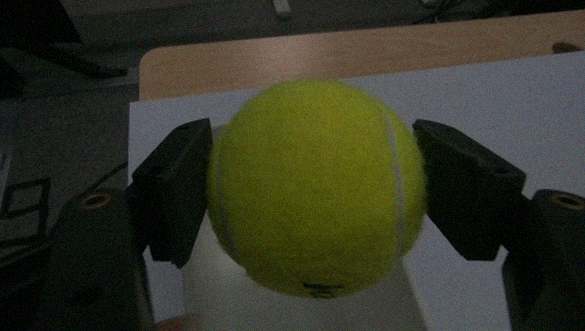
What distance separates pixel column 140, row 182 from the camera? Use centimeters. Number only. 7.3
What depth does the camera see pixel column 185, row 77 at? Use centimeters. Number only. 33.4
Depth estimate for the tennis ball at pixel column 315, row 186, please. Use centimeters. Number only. 6.1
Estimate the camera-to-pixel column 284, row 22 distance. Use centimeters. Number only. 143.7
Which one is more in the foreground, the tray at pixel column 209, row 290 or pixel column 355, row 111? pixel column 355, row 111
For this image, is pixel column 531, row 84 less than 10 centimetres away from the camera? No.
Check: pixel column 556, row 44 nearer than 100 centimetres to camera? Yes.
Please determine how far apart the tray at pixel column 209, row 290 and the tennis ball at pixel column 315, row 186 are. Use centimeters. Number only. 16.7
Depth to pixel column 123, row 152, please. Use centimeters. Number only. 101.2
